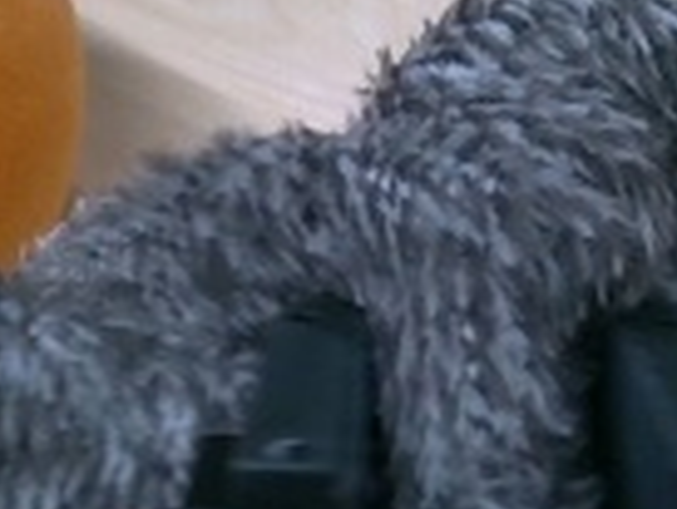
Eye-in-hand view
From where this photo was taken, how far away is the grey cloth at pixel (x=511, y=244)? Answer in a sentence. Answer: From where the picture was taken, the grey cloth at pixel (x=511, y=244) is about 9.4 cm away.
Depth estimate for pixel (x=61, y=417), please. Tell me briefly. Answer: Pixel (x=61, y=417) appears at a camera distance of 9.7 cm.
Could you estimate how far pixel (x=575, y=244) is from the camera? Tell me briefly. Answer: From the lens, pixel (x=575, y=244) is about 9.4 cm away.
